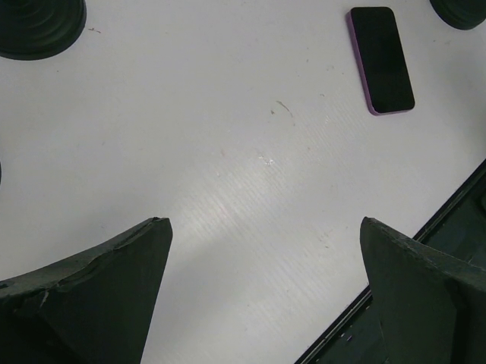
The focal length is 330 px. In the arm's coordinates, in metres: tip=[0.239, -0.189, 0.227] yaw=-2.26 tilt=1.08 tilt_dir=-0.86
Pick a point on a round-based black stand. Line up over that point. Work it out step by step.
Round-based black stand: pixel (24, 29)
Going straight down, the gripper lands at: (205, 235)
Offset right in the image ~ -0.181 m
Offset up in the image ~ 0.192 m
Image right, in the arm's axes = (cos(yaw), sin(yaw)) = (cos(-2.26), sin(-2.26)) = (-0.636, -0.772)
Image up, in the arm's axes = (-sin(yaw), cos(yaw)) = (0.772, -0.636)
Move = offset right * image right + offset up * image up = -0.181 * (-0.636, -0.772) + 0.192 * (0.772, -0.636) = (0.263, 0.018) m
Goal = tip + move = (0.239, -0.189) + (0.263, 0.018) = (0.502, -0.171) m
Distance to move = sqrt(0.263**2 + 0.018**2) = 0.264 m
Already lined up (within 0.02 m)? 0.264 >= 0.02, so no
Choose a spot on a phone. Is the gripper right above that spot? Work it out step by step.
Phone: pixel (370, 20)
Going straight down, the gripper lands at: (205, 235)
Offset right in the image ~ 0.205 m
Offset up in the image ~ 0.286 m
Image right, in the arm's axes = (cos(yaw), sin(yaw)) = (cos(-2.26), sin(-2.26)) = (-0.636, -0.772)
Image up, in the arm's axes = (-sin(yaw), cos(yaw)) = (0.772, -0.636)
Move = offset right * image right + offset up * image up = 0.205 * (-0.636, -0.772) + 0.286 * (0.772, -0.636) = (0.090, -0.340) m
Goal = tip + move = (0.239, -0.189) + (0.090, -0.340) = (0.329, -0.529) m
Distance to move = sqrt(0.090**2 + (-0.340)**2) = 0.352 m
Lined up (within 0.02 m)? 0.352 >= 0.02, so no
